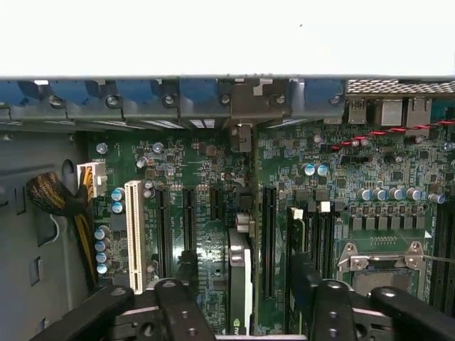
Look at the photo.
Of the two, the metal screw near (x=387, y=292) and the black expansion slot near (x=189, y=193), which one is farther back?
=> the black expansion slot
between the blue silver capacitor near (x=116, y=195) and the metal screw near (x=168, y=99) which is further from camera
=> the blue silver capacitor
